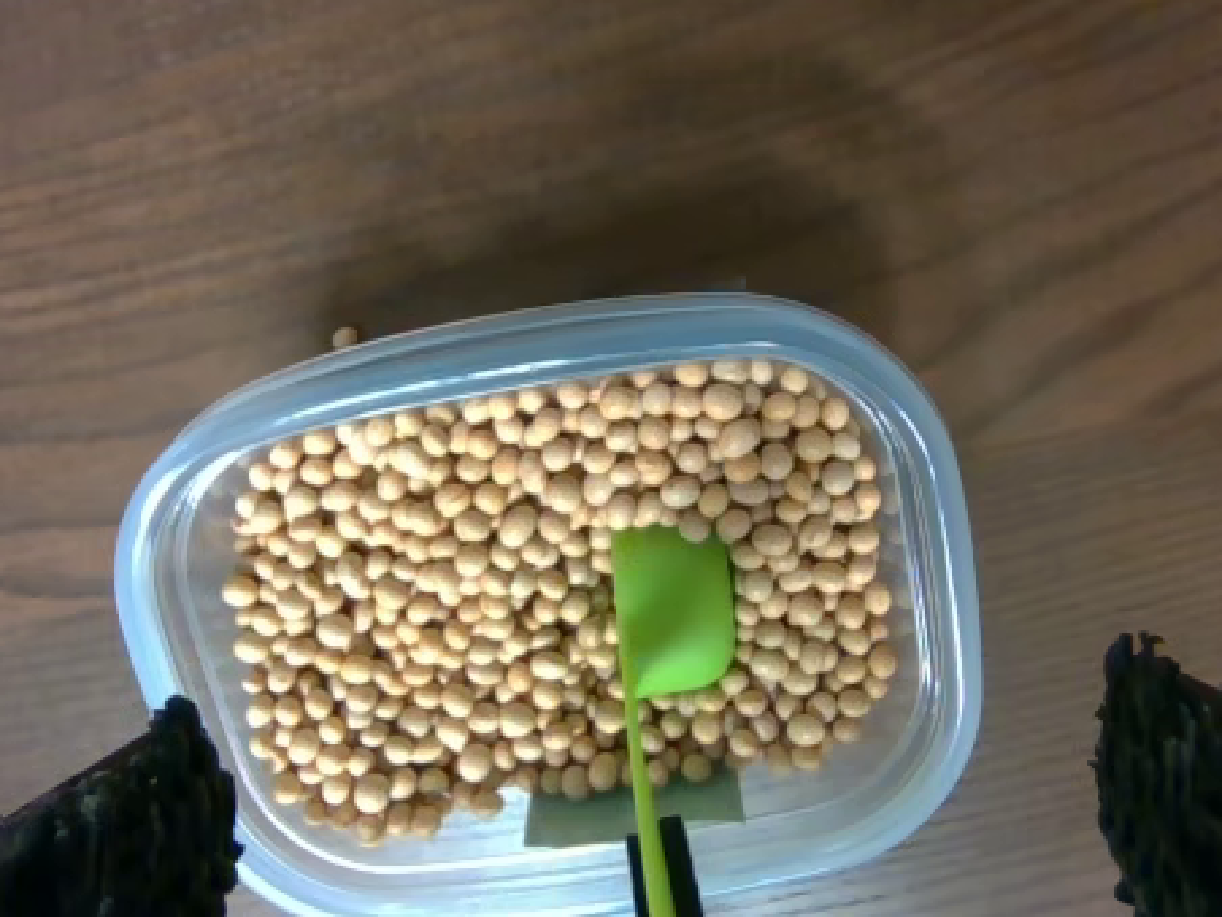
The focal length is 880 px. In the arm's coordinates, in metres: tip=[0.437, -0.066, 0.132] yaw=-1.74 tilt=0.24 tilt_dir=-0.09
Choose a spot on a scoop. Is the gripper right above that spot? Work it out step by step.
Scoop: pixel (671, 572)
Where the gripper would land: (639, 546)
Offset right in the picture ~ 0.006 m
Offset up in the picture ~ -0.005 m
Picture right, in the arm's axes = (cos(yaw), sin(yaw)) = (cos(-1.74), sin(-1.74)) = (-0.168, -0.986)
Picture up, in the arm's axes = (-sin(yaw), cos(yaw)) = (0.986, -0.168)
Move = offset right * picture right + offset up * picture up = 0.006 * (-0.168, -0.986) + (-0.005) * (0.986, -0.168) = (-0.006, -0.005) m
Target = tip + move = (0.437, -0.066) + (-0.006, -0.005) = (0.431, -0.071) m
Distance to move = sqrt((-0.006)**2 + (-0.005)**2) = 0.008 m
Lined up (within 0.02 m)? 0.008 < 0.02, so yes
